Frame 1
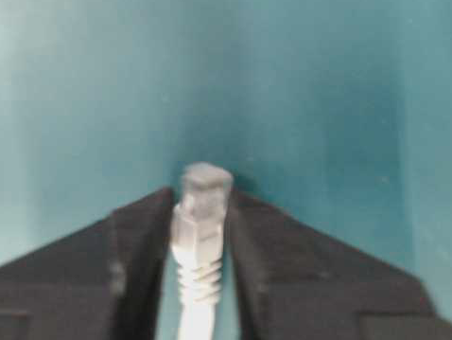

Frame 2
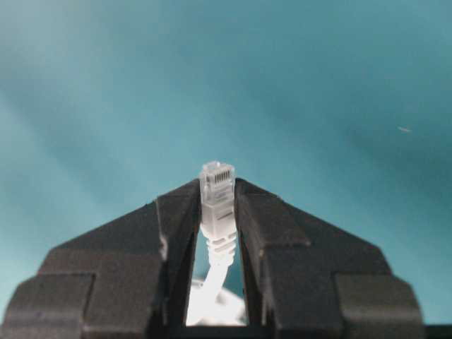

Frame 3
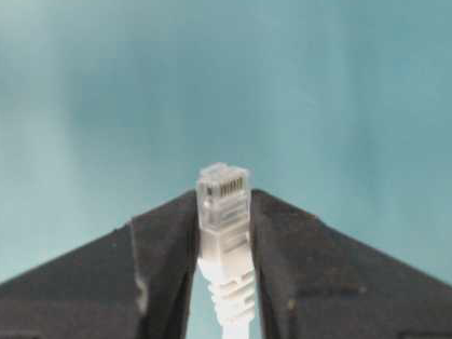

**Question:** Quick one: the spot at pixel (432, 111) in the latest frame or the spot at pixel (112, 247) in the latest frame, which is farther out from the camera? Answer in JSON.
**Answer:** {"answer": "spot at pixel (432, 111) in the latest frame"}

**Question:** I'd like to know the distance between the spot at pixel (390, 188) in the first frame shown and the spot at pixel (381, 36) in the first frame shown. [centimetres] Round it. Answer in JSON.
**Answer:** {"answer_cm": 4}

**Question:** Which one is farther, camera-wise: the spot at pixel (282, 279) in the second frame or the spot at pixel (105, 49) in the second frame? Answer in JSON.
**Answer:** {"answer": "spot at pixel (105, 49) in the second frame"}

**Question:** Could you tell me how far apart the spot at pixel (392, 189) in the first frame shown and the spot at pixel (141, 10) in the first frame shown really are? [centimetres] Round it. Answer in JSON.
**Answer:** {"answer_cm": 8}

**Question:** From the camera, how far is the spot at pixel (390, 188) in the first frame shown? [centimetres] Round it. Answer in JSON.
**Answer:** {"answer_cm": 15}

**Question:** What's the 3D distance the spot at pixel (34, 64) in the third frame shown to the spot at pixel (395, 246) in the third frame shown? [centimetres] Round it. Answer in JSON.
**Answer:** {"answer_cm": 14}

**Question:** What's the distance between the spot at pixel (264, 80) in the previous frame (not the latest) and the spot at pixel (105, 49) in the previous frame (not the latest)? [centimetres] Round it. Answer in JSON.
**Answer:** {"answer_cm": 9}

